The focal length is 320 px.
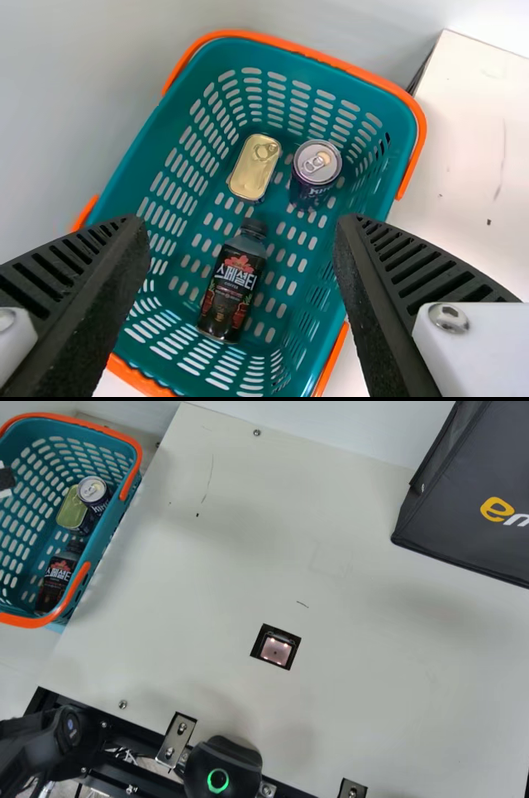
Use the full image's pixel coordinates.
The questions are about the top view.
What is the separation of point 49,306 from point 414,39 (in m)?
0.525

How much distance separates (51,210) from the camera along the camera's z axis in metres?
0.381

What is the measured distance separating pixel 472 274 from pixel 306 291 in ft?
1.258

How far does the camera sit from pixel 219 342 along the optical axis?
0.435 metres

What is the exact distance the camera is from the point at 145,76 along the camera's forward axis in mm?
435

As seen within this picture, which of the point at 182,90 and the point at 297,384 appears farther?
the point at 182,90

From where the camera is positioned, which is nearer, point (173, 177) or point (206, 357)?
point (206, 357)

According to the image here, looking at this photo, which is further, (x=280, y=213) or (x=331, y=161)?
(x=280, y=213)

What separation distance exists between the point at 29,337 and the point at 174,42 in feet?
1.545

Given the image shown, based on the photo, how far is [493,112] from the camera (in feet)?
1.278

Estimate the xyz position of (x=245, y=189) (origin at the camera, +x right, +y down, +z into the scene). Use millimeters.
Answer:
(-28, -5, 470)

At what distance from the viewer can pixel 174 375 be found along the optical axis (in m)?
0.306

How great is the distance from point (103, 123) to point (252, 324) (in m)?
0.340

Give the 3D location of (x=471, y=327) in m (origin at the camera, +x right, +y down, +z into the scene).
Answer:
(0.040, 0.026, 0.062)

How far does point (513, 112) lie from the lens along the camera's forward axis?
1.273 feet

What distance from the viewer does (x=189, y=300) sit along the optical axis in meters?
0.481

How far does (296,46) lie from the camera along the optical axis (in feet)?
1.255
